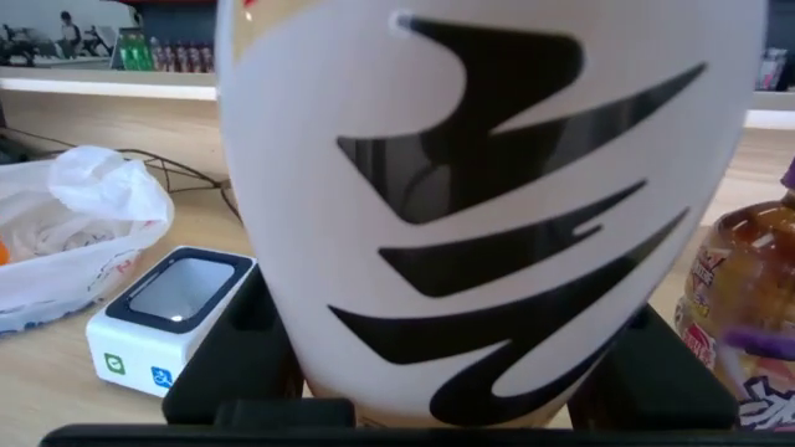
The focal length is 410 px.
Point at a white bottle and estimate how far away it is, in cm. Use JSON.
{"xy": [483, 212], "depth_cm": 5.0}
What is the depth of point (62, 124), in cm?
80.1
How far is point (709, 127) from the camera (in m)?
0.048
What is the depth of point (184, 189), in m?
0.698
